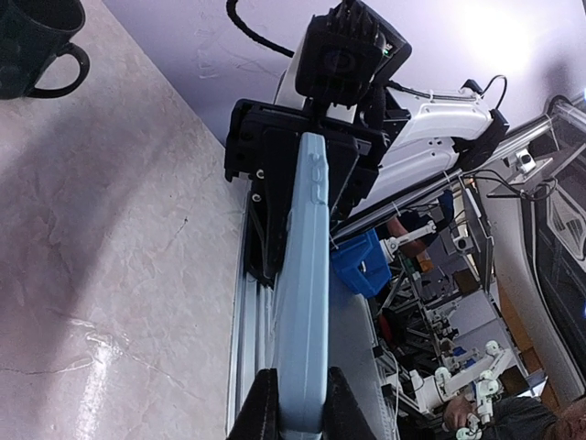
how far to strafe and how far to raise or lower to aim at the dark mug
Answer: left by 18.5cm, then up by 13.5cm
Advance the TCP 33cm along its approach direction: would it remain short of the dark mug?
Answer: no
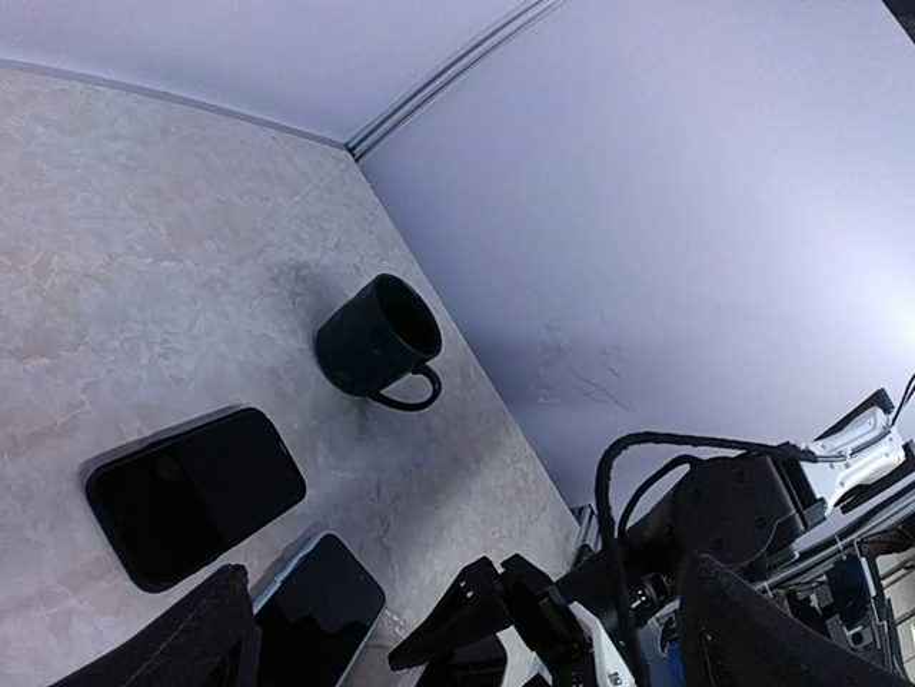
Advance the TCP 16cm along its approach direction: would it remain short of the black mug?
Answer: yes
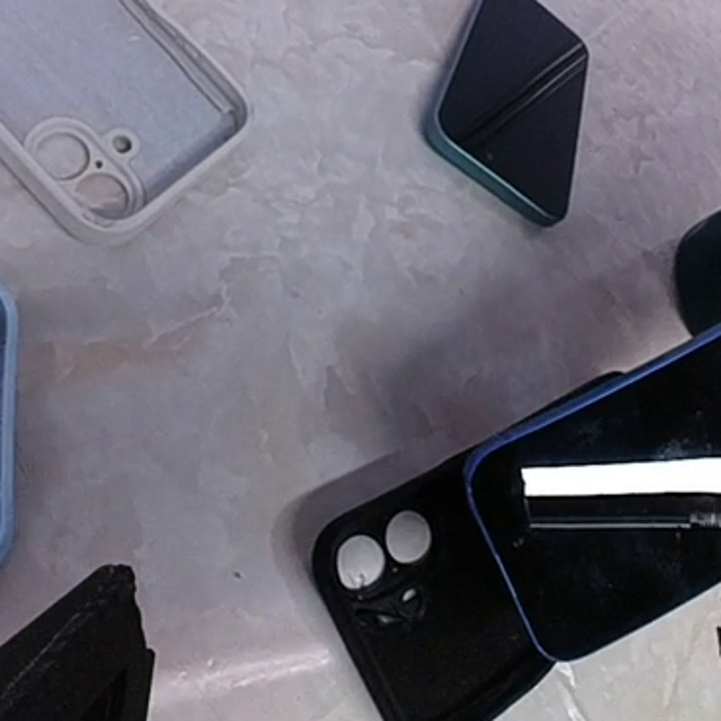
Advance the TCP 30cm along its approach direction: would it remain short of the case at (98, 102)?
Answer: no
